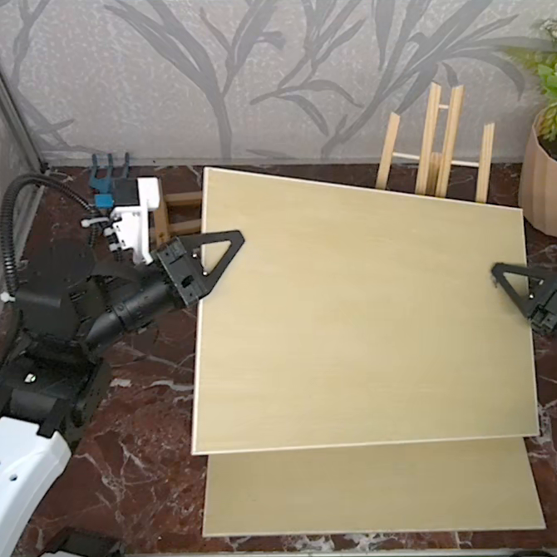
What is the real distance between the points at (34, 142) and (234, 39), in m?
0.468
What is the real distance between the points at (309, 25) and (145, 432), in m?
0.700
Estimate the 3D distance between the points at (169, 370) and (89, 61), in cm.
56.0
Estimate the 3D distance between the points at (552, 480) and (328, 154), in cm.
71.8
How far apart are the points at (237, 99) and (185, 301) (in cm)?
65.0
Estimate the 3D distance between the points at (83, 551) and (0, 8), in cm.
82.5
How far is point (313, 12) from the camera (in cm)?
102.7
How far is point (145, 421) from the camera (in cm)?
89.8
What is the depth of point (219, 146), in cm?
125.3
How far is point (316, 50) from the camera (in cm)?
107.9
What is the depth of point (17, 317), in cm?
52.0
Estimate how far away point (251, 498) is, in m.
0.822
